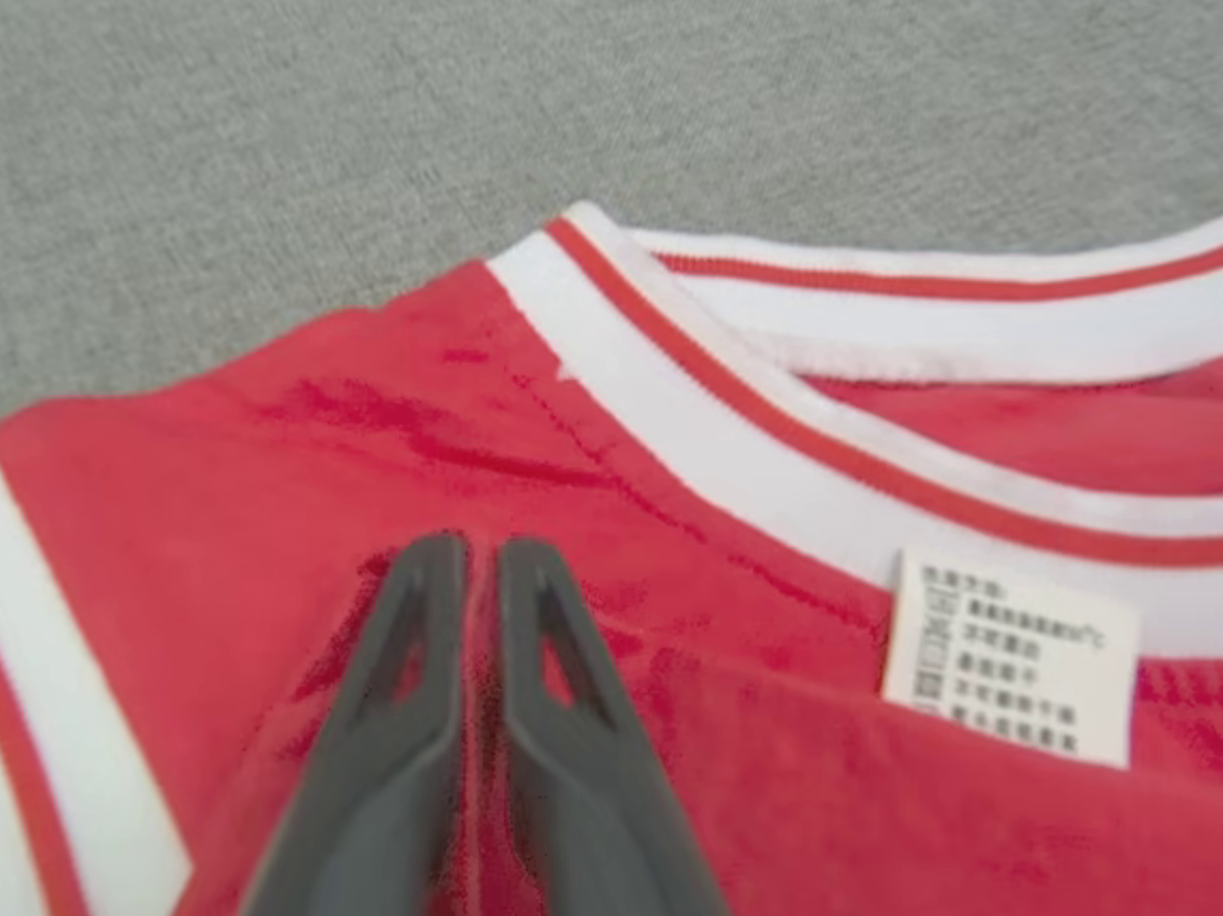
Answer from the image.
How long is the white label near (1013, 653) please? It measures roughly 2.6 centimeters.
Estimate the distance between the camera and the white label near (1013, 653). Estimated at 11.1 centimeters.
